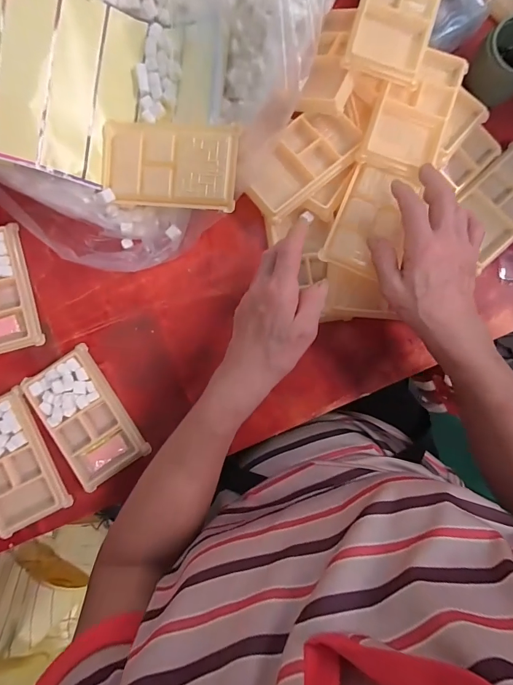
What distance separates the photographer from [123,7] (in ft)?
1.181

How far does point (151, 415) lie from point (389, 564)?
270 millimetres

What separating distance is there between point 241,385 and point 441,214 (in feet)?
0.732

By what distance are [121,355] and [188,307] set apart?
90 mm

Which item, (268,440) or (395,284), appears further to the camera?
(268,440)

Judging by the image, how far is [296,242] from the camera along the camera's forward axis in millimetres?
310

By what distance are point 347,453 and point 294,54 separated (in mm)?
389

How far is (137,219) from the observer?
0.390m

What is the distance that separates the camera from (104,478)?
0.404 meters

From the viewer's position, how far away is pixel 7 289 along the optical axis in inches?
16.06

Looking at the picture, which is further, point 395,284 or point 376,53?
point 376,53

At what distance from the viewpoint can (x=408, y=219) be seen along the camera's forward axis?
31.3 centimetres

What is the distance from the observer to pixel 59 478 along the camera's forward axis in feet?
1.322

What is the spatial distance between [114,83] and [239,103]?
0.129 meters

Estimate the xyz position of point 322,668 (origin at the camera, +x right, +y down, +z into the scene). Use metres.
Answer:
(0.032, 0.160, 0.189)

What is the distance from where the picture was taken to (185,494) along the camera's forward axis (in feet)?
1.026

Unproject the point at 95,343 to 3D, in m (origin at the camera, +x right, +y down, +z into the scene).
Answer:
(-0.178, 0.000, 0.410)

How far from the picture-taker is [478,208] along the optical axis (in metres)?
0.399

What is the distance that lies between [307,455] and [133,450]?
18.7 cm

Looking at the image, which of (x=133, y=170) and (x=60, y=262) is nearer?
(x=133, y=170)

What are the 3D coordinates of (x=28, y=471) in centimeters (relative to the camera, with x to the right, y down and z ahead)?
(-24.6, 13.9, 40.6)
